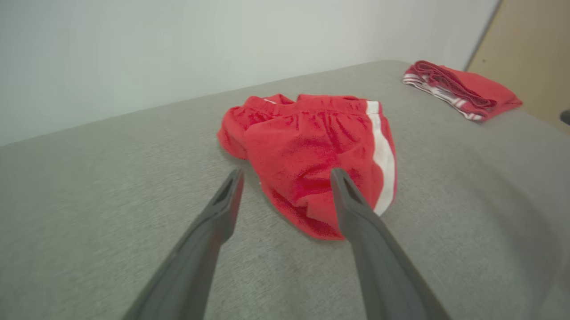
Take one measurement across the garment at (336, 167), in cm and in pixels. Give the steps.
Physical span ≈ 13.8 cm
Endpoints: (252, 166), (395, 168)
Apparent span = sqrt((395 - 252)^2 + (168 - 166)^2) = 143 px
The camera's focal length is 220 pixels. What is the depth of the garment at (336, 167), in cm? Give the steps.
Distance from the camera = focal length * physical span / apparent span = 220 * 13.8 / 143 = 21.2 cm
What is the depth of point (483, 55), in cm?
103.3
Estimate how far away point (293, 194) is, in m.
0.20
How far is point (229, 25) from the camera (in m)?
0.49
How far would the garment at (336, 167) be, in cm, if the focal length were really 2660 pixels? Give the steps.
Distance from the camera = focal length * physical span / apparent span = 2660 * 13.8 / 143 = 256.7 cm
